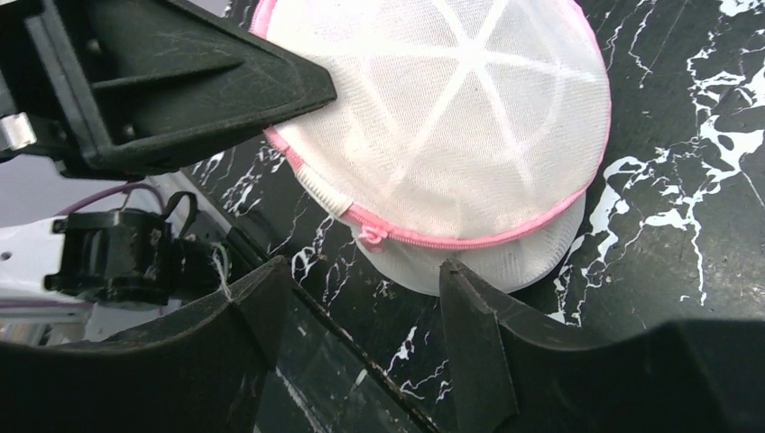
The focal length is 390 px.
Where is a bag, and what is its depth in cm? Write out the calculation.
Position in the image: (447, 158)
Edges: (277, 147), (604, 147)
Span in the image = 604 − 277 = 327 px
True span ≈ 14.1 cm
Distance = focal length × true span ÷ span in the image = 390 × 14.1 ÷ 327 = 16.8 cm
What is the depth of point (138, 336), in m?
0.073
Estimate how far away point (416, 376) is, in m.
0.282
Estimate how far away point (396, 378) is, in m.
0.291
